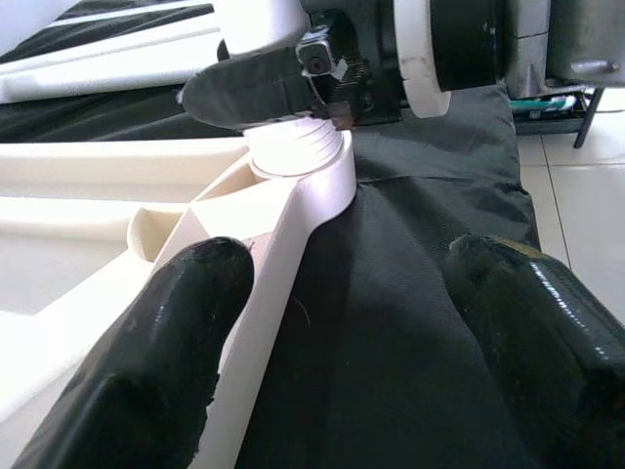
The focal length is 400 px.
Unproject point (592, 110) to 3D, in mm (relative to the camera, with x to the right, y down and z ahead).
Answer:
(624, -280, 893)

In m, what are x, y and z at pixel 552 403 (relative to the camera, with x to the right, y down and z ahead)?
(0.039, 0.028, 0.065)

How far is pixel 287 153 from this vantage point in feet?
0.574

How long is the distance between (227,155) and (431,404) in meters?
0.155

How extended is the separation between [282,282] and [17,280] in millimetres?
147

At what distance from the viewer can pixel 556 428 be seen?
0.065 meters

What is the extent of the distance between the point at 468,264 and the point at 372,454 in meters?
0.084

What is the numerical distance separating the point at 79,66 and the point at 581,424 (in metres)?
0.415

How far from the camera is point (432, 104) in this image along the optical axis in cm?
13.8

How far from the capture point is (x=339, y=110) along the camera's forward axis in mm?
141

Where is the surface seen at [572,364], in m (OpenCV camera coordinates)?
(0.039, 0.020, 0.061)

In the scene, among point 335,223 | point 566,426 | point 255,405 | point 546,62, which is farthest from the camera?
point 335,223

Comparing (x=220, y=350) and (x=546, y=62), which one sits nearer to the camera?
(x=220, y=350)

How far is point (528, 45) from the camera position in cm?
11.7

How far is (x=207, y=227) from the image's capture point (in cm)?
18.9

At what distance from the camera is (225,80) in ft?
0.483

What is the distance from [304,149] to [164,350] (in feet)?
0.415

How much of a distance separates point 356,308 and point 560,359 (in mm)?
115

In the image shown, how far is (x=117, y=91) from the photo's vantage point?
13.66 inches

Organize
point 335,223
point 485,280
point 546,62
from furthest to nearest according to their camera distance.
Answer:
point 335,223, point 546,62, point 485,280

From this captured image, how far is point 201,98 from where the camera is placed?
0.512ft

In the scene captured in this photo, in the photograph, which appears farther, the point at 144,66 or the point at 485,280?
the point at 144,66
